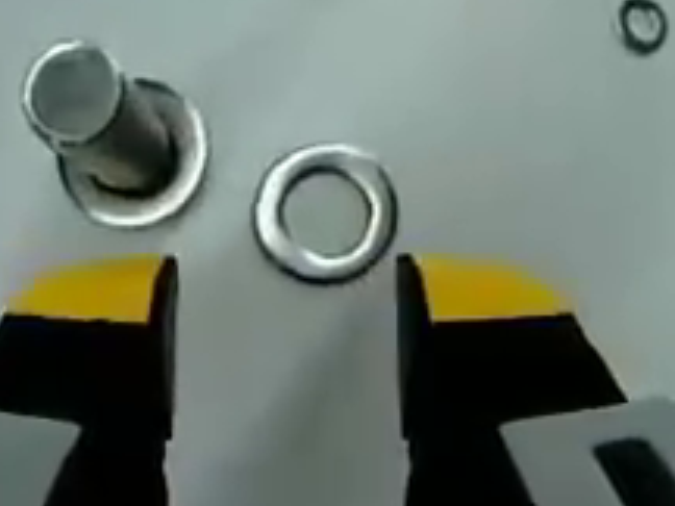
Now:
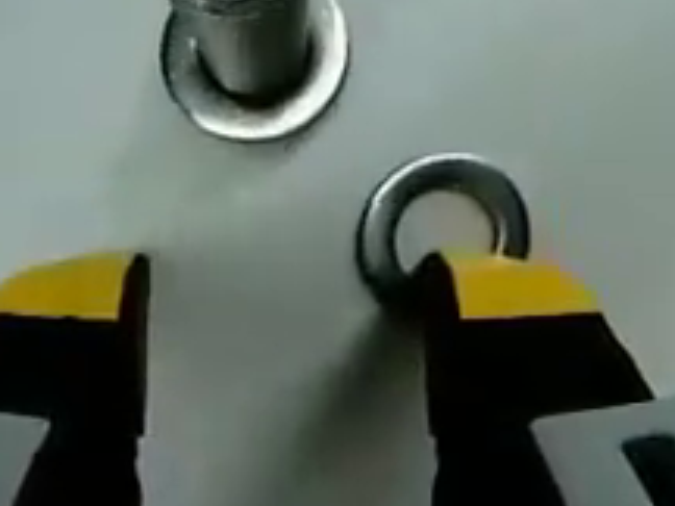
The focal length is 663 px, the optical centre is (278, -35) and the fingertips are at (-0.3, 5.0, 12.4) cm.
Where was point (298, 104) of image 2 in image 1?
[172, 193]
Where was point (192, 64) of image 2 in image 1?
[81, 171]
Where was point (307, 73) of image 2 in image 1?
[177, 166]
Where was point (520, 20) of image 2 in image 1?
[364, 106]
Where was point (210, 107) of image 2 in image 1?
[102, 202]
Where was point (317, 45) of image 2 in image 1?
[180, 145]
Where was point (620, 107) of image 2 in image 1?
[464, 176]
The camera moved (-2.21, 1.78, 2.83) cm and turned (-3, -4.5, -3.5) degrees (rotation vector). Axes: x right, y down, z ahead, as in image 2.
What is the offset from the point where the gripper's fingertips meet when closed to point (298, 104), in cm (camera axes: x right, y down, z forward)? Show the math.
Match in image 1: (172, 193)
Lens distortion: too large to triangulate
Estimated depth ~ 13.3 cm
Right of the camera = (x - centre x) * depth / focal length = (298 - 278) * 13.3 / 663 = 0.4 cm
Down from the camera = (y - centre y) * depth / focal length = (104 - (-35)) * 13.3 / 663 = 2.8 cm
From the fingertips = (right, down, depth) - fingertips = (0.4, 2.8, 13.3) - (-0.3, 5.0, 12.4) = (0.7, -2.2, 0.9) cm
If I closed now, would that point be between the fingertips? no
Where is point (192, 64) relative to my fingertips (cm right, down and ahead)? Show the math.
Match in image 1: (81, 171)
Lens distortion: too large to triangulate
Estimated depth ~ 13.4 cm
Right of the camera = (x - centre x) * depth / focal length = (192 - 278) * 13.4 / 663 = -1.7 cm
Down from the camera = (y - centre y) * depth / focal length = (64 - (-35)) * 13.4 / 663 = 2.0 cm
From the fingertips = (right, down, depth) - fingertips = (-1.7, 2.0, 13.4) - (-0.3, 5.0, 12.4) = (-1.4, -3.0, 1.0) cm
If I closed now, would that point be between the fingertips? no
